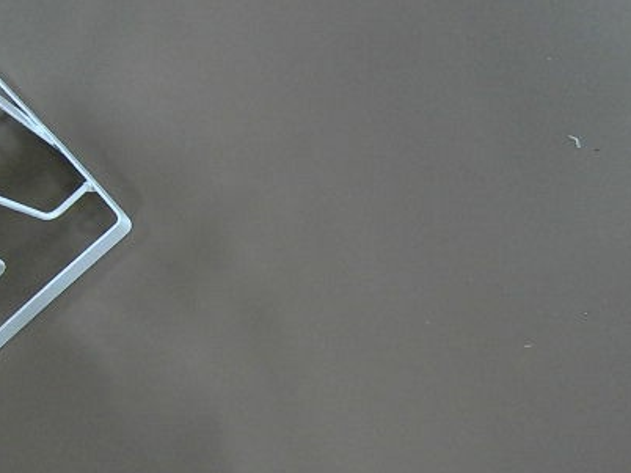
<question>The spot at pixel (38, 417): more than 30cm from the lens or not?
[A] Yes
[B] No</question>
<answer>A</answer>
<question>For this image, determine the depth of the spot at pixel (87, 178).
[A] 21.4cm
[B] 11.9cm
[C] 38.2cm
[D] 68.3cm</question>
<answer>C</answer>
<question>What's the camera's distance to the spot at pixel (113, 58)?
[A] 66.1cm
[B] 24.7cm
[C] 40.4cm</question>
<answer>C</answer>
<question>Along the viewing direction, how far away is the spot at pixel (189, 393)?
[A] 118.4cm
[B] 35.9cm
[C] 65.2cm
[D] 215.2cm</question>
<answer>B</answer>
